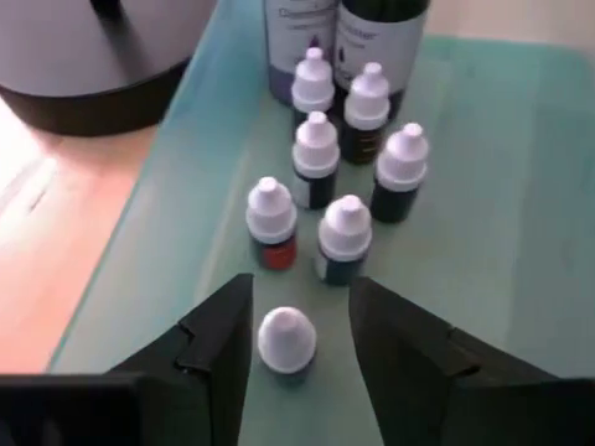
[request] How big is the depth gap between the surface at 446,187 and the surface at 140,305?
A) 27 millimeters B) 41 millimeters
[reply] A)
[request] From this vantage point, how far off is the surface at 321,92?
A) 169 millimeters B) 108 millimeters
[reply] A)
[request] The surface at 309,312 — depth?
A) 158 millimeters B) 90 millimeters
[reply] A)
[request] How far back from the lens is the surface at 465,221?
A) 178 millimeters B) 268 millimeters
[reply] A)
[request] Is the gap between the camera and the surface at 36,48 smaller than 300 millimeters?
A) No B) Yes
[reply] B)
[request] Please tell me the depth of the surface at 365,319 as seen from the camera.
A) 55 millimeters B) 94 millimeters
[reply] B)
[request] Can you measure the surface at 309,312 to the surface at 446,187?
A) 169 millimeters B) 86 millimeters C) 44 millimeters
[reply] B)
